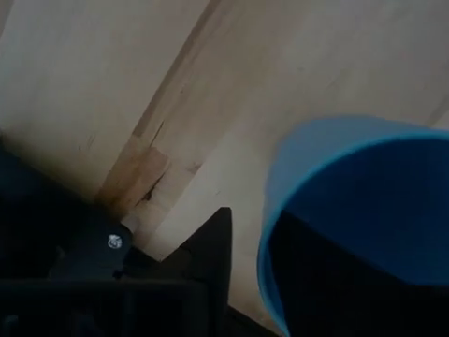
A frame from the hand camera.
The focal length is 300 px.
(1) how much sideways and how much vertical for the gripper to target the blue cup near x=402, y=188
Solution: 7.3 centimeters right and 0.0 centimeters up.
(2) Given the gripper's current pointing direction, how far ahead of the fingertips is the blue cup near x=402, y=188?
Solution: 3.2 centimeters.
